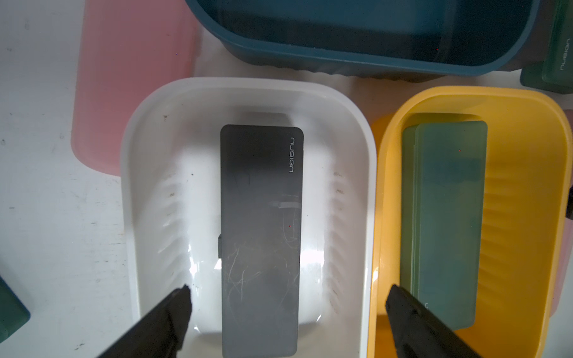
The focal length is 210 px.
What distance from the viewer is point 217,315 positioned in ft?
0.70

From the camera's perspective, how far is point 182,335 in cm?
9.0

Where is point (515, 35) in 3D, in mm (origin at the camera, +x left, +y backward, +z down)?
(-164, -149, -96)

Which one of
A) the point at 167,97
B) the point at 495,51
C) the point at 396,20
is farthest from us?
the point at 396,20

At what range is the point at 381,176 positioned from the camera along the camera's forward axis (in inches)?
5.78

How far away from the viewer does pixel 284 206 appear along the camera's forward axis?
182mm

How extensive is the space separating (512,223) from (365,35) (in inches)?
8.48

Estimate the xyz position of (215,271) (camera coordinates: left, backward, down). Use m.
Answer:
(0.068, -0.208, 0.084)

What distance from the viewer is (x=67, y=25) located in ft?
0.57

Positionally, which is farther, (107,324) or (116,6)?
(107,324)

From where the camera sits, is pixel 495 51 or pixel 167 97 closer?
pixel 167 97

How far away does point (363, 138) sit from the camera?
14.5cm

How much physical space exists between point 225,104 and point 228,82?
3.5cm

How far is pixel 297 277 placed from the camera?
0.19 metres

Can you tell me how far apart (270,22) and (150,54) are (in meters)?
0.10

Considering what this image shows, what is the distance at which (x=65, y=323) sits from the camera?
203mm

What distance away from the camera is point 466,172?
197 millimetres

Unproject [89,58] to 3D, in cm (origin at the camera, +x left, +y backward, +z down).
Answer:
(15.2, -16.5, -8.7)

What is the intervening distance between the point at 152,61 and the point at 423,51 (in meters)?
0.24

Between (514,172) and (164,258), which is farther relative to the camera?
(514,172)

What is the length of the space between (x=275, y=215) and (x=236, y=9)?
0.17 metres

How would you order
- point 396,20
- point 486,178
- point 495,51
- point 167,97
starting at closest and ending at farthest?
point 167,97
point 495,51
point 396,20
point 486,178

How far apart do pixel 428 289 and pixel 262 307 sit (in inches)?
6.38
